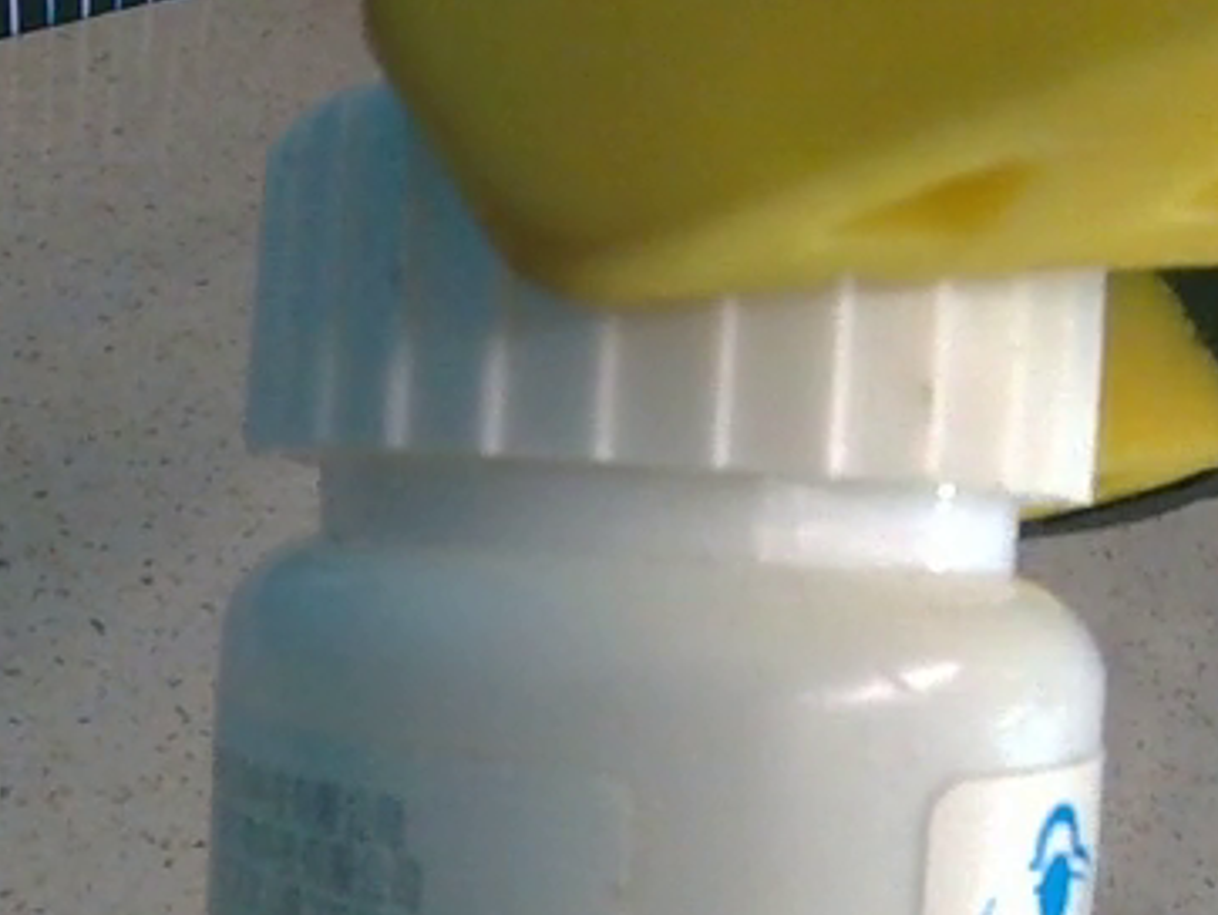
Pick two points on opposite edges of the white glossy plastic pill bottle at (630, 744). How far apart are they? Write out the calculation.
True size ≈ 4.3 cm
Edge pixels: (217, 730), (1102, 762)
Size in pixels = √((1102 - 217)² + (762 - 730)²) = 886 px
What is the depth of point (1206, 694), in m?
0.45
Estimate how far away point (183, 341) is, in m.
0.42
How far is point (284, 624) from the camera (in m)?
0.06
